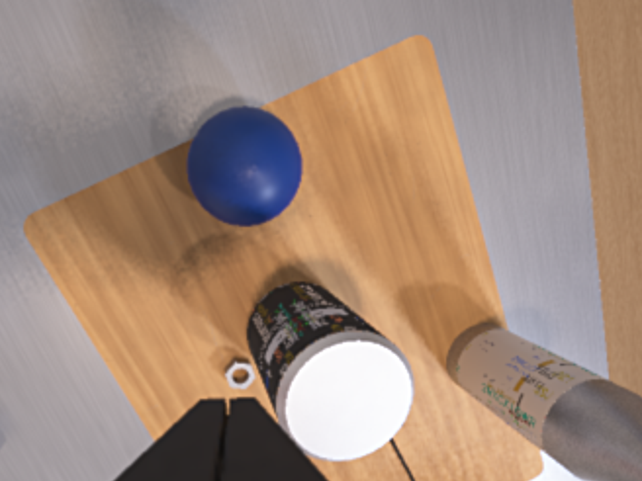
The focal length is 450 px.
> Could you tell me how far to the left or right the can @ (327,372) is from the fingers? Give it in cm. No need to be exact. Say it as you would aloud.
Right by four centimetres.
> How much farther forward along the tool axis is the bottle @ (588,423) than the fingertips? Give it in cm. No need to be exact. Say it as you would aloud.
Ten centimetres.
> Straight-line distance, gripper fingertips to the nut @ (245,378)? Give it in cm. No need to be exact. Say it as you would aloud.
Twenty-one centimetres.
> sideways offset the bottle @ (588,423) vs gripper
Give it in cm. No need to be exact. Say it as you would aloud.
Right by nineteen centimetres.
